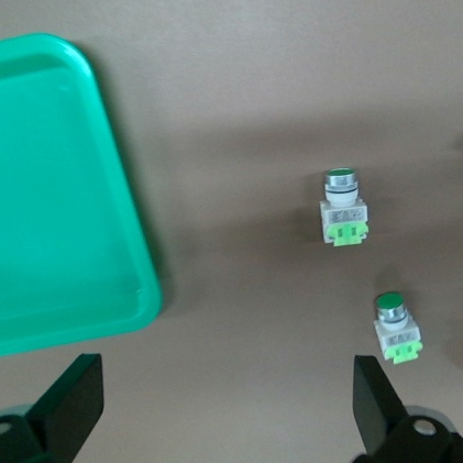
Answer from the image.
the green tray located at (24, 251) side relative to gripper (left/right): left
fingers to the green tray forward along the gripper's pointing direction: 9.3 in
